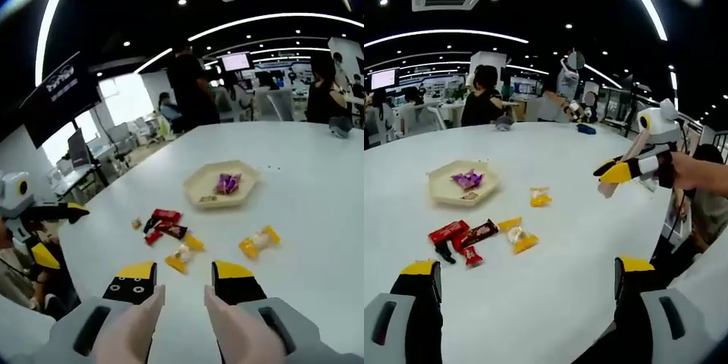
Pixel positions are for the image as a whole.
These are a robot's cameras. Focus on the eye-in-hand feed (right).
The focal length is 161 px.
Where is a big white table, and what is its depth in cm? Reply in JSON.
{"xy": [528, 303], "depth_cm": 19.9}
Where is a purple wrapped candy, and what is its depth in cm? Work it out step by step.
Location: (466, 179)
Endpoints: (457, 183), (483, 175)
Size in pixels = sqrt((483 - 457)^2 + (183 - 175)^2) = 27 px
Real size: about 7.5 cm
Depth = focal length * real size / size in pixels = 161 * 7.5 / 27 = 44.7 cm
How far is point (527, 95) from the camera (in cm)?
513.8
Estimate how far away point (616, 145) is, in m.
1.067
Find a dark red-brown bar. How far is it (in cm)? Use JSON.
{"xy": [478, 232], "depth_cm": 29.3}
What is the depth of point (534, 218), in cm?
36.4
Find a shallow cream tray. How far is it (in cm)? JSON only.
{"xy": [440, 184], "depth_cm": 41.8}
